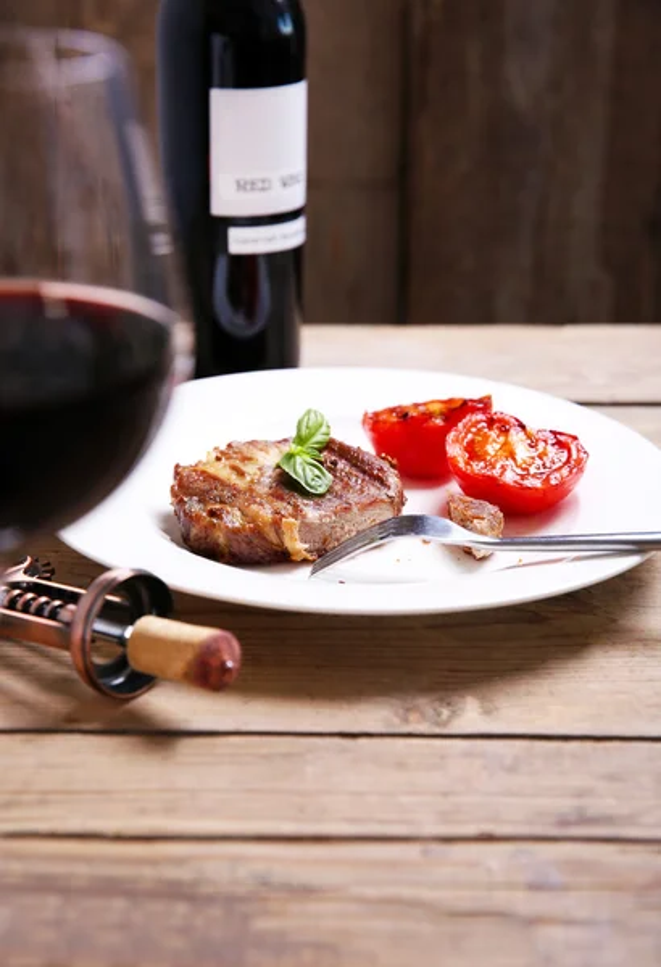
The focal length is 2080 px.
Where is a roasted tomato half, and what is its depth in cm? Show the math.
Location: (513, 463)
Endpoints: (447, 447), (579, 477)
Apparent size = √((579 - 447)² + (477 - 447)²) = 135 px
Physical size ≈ 6.2 cm
Depth = focal length × physical size / apparent size = 2080 × 6.2 / 135 = 95.5 cm
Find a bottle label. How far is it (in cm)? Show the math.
Location: (258, 150)
Endpoints: (250, 216), (266, 87)
Apparent size = √((266 - 250)² + (216 - 87)²) = 130 px
Physical size ≈ 6.6 cm
Depth = focal length × physical size / apparent size = 2080 × 6.6 / 130 = 105.6 cm
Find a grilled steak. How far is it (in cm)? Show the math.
Location: (274, 503)
Endpoints: (174, 511), (402, 493)
Apparent size = √((402 - 174)² + (511 - 493)²) = 229 px
Physical size ≈ 10.0 cm
Depth = focal length × physical size / apparent size = 2080 × 10.0 / 229 = 90.8 cm
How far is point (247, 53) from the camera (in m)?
1.055
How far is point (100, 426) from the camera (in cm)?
70.4
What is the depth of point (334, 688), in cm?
81.9
